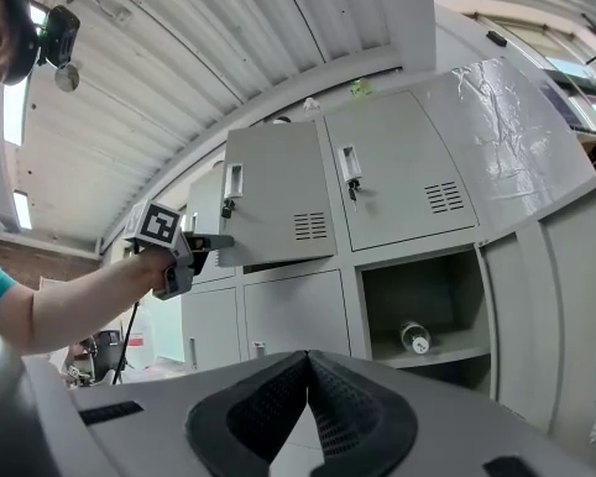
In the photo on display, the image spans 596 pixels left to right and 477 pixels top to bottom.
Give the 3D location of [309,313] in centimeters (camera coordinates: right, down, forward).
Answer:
(2.4, 15.8, 37.5)

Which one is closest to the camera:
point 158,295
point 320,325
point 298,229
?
point 158,295

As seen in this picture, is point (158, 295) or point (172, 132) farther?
point (172, 132)

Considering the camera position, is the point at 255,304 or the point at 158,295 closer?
the point at 158,295

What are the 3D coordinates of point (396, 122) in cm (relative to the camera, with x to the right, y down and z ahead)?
(24.0, -29.6, 40.2)

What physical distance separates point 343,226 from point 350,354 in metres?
0.263

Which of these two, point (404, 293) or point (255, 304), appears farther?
point (404, 293)

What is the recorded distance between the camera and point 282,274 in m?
0.430

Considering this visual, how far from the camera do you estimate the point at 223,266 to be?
0.385 metres

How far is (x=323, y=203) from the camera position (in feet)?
1.418

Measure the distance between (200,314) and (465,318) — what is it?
0.823m

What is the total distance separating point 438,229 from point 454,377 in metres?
0.601

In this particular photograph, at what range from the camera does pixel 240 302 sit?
46.8cm

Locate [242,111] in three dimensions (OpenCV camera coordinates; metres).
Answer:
(-0.452, -1.040, 1.376)

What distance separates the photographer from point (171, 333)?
1808 millimetres

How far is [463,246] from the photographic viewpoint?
0.277 metres

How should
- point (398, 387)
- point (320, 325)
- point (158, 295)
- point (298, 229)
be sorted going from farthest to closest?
1. point (298, 229)
2. point (320, 325)
3. point (158, 295)
4. point (398, 387)

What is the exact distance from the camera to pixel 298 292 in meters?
0.400

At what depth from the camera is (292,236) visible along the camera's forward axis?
0.407 m

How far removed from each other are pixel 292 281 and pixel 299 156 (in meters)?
0.324

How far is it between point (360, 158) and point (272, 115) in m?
1.294

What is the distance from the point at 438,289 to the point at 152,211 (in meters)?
0.837

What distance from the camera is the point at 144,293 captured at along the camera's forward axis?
265mm
